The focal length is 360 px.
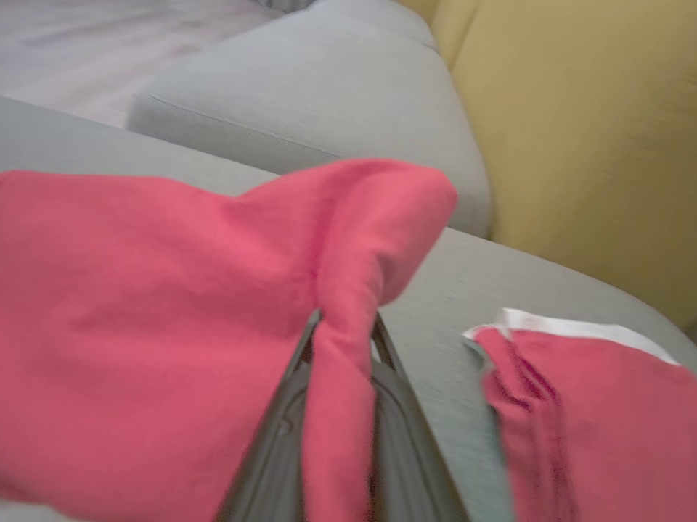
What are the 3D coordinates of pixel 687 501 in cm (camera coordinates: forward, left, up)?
(15.0, -15.6, -11.0)

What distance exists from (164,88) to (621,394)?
0.60m

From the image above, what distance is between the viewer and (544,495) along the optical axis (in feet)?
0.48

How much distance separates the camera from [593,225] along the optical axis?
1.476ft

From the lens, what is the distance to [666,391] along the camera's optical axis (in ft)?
0.64

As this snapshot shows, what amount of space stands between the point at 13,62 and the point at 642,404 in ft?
5.90

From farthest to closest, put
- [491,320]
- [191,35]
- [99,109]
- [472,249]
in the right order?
[191,35]
[99,109]
[472,249]
[491,320]

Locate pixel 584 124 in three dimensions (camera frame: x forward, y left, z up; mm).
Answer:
(463, -297, 172)

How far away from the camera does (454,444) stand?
6.67 inches

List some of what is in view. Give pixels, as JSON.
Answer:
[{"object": "garment", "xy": [129, 289]}]

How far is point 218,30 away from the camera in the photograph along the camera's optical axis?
210.4 cm

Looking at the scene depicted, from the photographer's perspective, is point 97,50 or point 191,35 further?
point 191,35

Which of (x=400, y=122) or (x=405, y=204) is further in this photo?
(x=400, y=122)

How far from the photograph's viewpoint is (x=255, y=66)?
1.961 feet

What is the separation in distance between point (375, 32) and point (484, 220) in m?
0.87

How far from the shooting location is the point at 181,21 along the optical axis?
2.07m

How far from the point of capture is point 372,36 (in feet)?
3.45

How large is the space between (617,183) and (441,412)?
394mm
